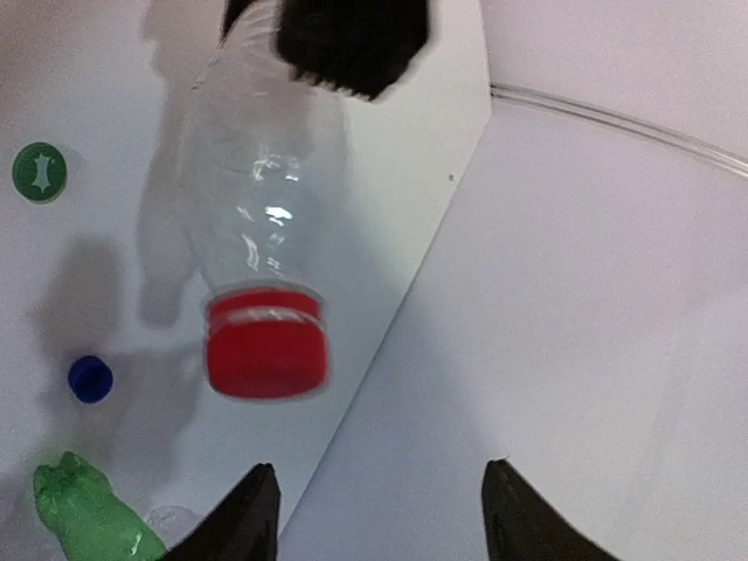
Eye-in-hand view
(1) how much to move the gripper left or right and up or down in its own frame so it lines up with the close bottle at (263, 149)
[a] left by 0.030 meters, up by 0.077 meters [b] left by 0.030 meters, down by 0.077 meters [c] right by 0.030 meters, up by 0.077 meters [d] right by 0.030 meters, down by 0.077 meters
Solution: a
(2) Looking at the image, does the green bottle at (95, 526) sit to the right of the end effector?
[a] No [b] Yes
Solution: a
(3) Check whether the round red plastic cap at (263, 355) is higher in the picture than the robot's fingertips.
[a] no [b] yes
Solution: b
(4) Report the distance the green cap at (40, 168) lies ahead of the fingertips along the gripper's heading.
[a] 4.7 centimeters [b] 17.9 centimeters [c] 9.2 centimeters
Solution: c
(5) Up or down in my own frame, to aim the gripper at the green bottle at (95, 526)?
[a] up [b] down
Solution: b
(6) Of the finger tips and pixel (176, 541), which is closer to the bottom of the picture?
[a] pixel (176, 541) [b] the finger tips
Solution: a
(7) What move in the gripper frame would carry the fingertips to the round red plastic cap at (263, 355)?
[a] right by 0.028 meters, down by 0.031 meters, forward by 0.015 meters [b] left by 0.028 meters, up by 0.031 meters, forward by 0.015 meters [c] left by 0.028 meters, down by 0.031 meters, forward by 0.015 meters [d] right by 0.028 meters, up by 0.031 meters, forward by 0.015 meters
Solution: b
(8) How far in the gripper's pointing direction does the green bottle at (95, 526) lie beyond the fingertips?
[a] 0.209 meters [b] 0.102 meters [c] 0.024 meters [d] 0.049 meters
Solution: c
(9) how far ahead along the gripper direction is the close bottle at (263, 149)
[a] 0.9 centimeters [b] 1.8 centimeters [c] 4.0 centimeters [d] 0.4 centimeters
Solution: c
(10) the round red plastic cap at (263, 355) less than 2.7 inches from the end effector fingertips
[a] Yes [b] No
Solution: a
